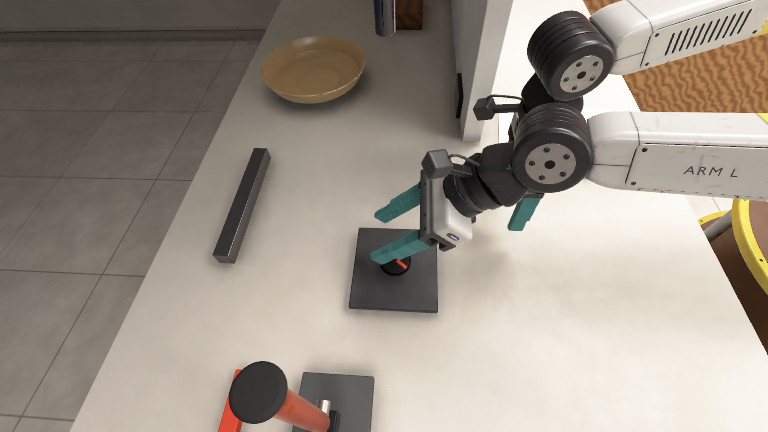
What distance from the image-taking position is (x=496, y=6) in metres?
0.552

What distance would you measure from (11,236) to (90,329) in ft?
2.732

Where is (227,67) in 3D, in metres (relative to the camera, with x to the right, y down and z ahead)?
(-1.178, -1.118, 2.685)

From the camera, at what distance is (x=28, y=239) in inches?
72.99

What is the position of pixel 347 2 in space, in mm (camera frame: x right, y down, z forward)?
(-121, -706, 1179)

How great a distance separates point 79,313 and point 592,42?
2106 mm

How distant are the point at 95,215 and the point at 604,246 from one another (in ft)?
7.678

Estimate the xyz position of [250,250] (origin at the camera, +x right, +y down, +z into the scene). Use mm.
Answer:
(-243, 63, 649)

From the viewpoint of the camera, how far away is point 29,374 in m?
1.463

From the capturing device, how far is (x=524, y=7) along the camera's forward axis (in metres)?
1.109

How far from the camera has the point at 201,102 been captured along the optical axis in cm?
245.3

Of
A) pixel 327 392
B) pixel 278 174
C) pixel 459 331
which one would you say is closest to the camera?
pixel 327 392

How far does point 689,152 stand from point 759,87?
1.998m

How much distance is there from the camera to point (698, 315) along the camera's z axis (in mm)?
547

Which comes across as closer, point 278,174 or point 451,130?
point 278,174

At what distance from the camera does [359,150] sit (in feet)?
2.568

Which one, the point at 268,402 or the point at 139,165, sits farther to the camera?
the point at 139,165

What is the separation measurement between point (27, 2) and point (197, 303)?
3.767 meters

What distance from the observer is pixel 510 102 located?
0.853 metres

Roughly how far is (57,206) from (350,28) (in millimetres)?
1993

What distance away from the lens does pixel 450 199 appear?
1.383ft

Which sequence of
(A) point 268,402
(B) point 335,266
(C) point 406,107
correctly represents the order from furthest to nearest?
(C) point 406,107
(B) point 335,266
(A) point 268,402

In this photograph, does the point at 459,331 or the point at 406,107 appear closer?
the point at 459,331
